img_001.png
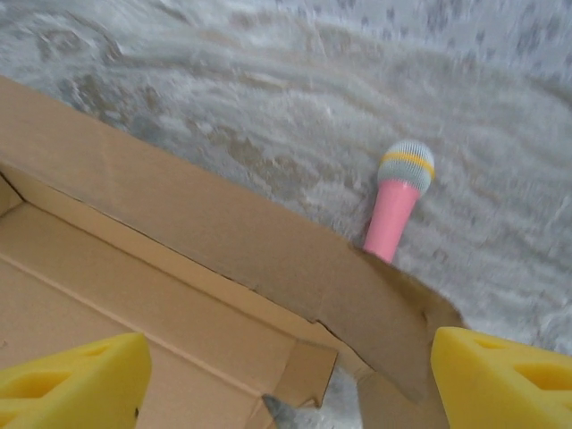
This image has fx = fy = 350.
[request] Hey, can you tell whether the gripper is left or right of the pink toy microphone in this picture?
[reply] Left
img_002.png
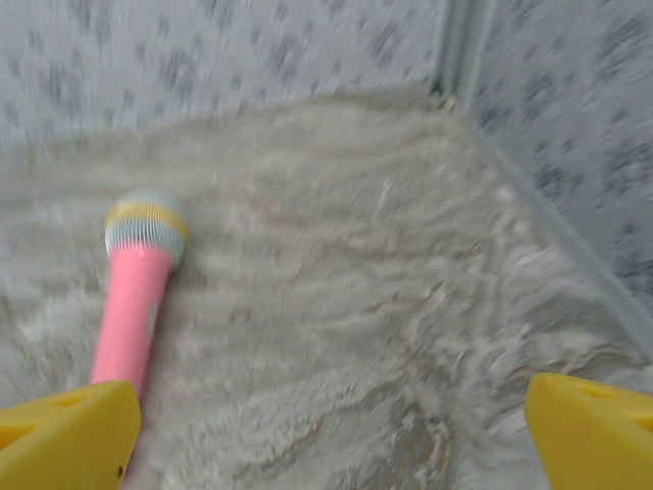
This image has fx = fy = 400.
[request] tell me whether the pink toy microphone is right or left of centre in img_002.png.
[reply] Left
